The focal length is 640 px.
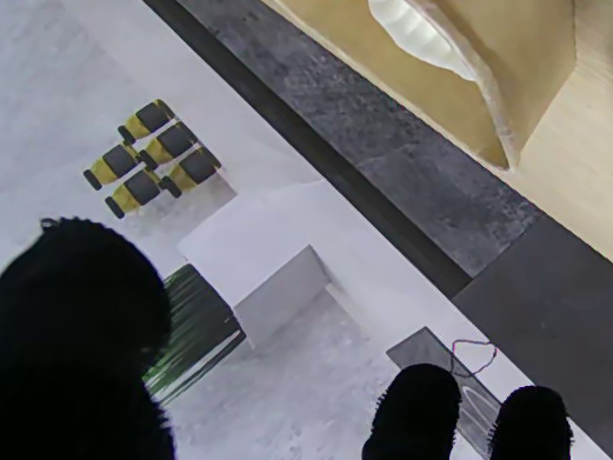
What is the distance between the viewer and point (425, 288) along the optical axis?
0.479m

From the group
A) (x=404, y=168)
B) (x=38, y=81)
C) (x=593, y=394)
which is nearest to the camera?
(x=593, y=394)

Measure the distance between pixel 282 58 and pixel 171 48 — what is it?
0.118 m

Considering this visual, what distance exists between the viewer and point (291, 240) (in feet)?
1.762

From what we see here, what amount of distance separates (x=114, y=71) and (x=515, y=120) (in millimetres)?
557

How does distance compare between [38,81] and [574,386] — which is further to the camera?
[38,81]

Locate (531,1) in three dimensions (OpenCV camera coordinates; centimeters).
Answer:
(6.5, -6.6, 18.3)

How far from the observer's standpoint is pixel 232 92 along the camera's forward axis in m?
0.624

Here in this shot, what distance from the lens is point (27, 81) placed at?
0.734 meters

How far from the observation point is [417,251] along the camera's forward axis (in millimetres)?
496

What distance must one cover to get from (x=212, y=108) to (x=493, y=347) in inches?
13.43

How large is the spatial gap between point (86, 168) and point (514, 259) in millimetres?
410

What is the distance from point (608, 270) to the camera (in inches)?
17.16

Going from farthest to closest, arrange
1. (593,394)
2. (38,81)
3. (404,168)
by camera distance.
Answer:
(38,81) → (404,168) → (593,394)

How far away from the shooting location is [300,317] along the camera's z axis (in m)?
0.511

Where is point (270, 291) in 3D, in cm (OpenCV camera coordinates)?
(-2.6, 4.9, 52.5)

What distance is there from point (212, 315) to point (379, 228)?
0.153 metres

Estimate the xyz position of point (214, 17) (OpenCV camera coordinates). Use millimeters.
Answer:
(-83, -204, 672)

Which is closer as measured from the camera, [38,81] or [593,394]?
[593,394]

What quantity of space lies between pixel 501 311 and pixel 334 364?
0.131 metres

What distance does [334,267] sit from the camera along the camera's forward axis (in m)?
0.515

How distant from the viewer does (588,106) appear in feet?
0.849
